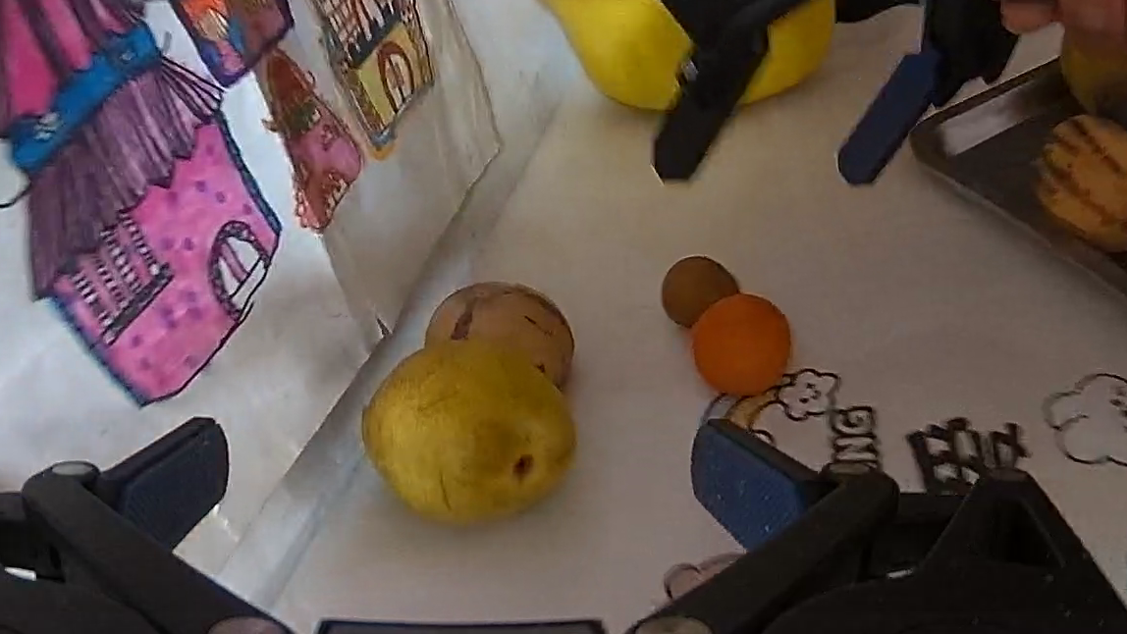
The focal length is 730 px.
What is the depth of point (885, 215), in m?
0.276
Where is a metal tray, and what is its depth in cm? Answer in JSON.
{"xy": [1001, 164], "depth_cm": 26.8}
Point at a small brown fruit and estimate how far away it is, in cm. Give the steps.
Location: (699, 290)
Edge pixels: (663, 309), (723, 266)
Span in pixels = sqrt((723 - 663)**2 + (309 - 266)**2) = 74 px
Physical span ~ 2.7 cm
Distance from the camera = focal length * physical span / span in pixels = 730 * 2.7 / 74 = 26.6 cm
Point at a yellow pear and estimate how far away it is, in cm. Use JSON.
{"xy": [468, 433], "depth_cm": 18.4}
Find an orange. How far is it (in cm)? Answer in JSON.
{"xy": [740, 344], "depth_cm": 21.3}
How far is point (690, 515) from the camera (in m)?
0.188
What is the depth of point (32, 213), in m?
0.145
